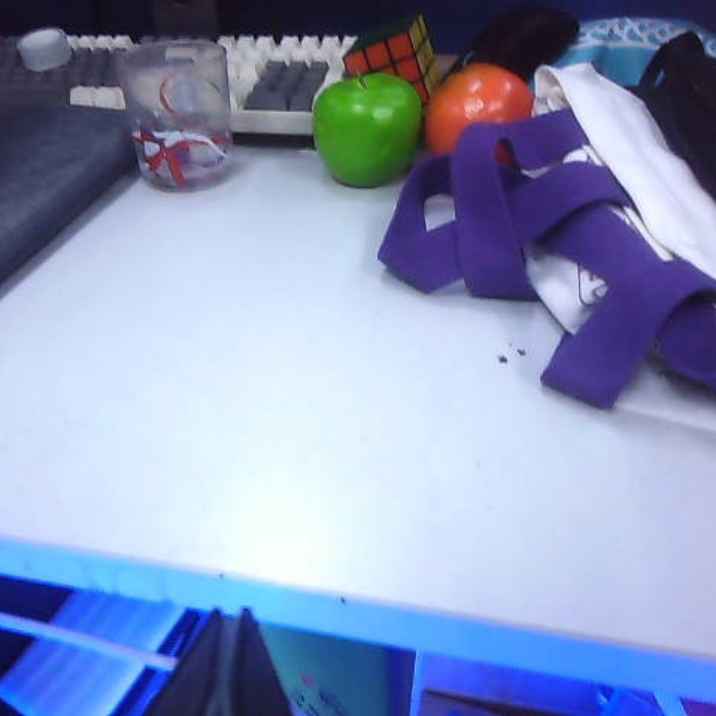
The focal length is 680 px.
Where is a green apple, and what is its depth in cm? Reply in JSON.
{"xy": [366, 118], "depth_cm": 47.2}
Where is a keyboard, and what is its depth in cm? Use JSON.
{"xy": [276, 75], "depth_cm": 58.6}
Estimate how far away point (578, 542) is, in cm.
25.1
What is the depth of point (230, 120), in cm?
52.9
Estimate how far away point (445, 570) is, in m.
0.24
